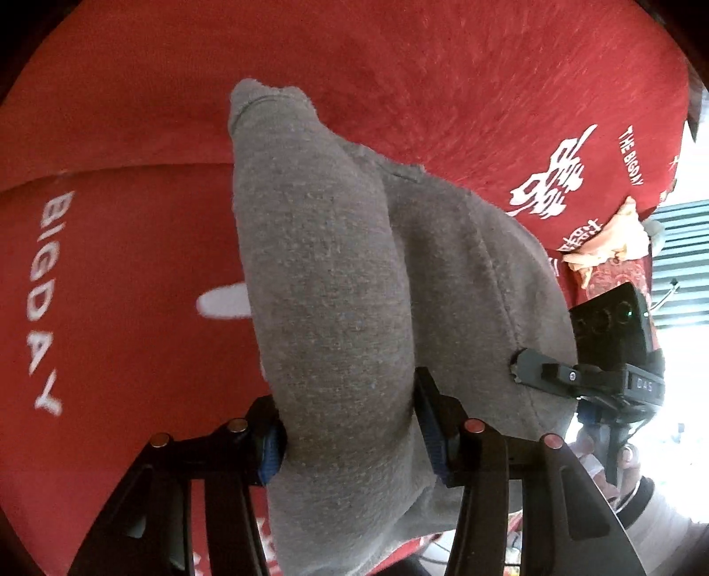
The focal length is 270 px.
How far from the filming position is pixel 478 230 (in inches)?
6.48

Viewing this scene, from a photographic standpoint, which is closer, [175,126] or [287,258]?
[287,258]

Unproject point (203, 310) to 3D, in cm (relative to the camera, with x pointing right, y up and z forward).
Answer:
(-11.6, -0.8, 18.8)

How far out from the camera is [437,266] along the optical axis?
15.0 centimetres

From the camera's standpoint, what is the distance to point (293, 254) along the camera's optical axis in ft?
0.278

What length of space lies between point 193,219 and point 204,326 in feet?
0.301

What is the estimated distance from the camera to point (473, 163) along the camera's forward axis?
230mm

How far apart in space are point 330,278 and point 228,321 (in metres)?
0.144

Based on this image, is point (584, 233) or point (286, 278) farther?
point (584, 233)

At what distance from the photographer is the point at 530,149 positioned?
21.3 centimetres

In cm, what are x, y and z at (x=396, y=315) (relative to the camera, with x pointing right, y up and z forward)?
(1.5, -0.5, 10.0)

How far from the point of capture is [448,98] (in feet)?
0.496

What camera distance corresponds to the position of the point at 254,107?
0.092 m

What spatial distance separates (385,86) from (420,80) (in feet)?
0.081

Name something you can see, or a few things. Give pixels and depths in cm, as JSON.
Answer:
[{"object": "small grey knitted garment", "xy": [333, 283], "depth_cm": 8.7}, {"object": "red printed blanket", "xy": [124, 274], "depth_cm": 15.9}]

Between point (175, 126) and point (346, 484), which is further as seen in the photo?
point (175, 126)

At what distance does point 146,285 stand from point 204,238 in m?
0.062

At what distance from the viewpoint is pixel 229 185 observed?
0.218 meters
